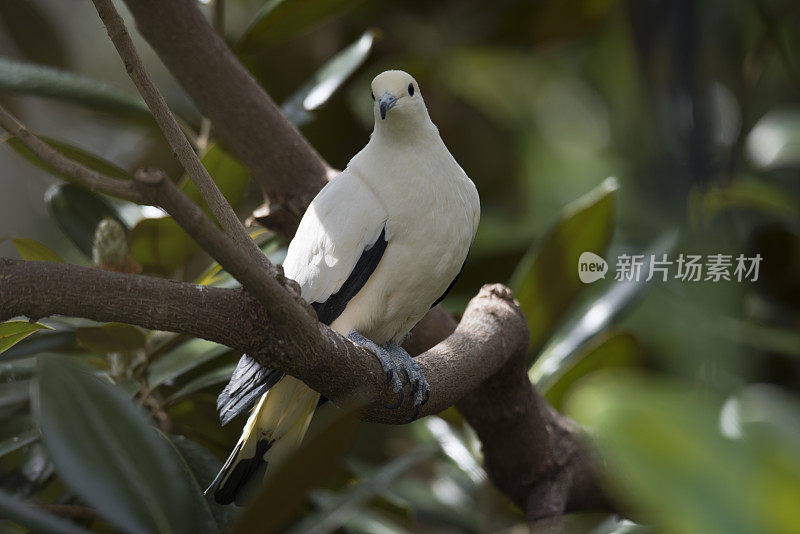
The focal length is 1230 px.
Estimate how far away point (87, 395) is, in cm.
76.8
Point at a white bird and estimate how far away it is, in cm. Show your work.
Location: (362, 271)
Opposite edges: (239, 502), (437, 130)
Span in the image = sqrt((437 - 239)**2 + (502 - 130)**2) = 421 px
Real span ~ 33.9 cm
Depth = focal length * real span / span in the image = 1230 * 33.9 / 421 = 99.0 cm
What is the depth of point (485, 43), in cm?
158.6
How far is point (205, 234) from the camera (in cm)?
73.1
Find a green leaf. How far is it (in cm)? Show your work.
Location: (560, 260)
Opposite edges: (532, 348), (612, 178)
Span in the image = sqrt((612 - 532)**2 + (348 - 178)**2) = 188 px
Real span ~ 18.4 cm
Depth = focal length * real span / span in the image = 1230 * 18.4 / 188 = 120.4 cm
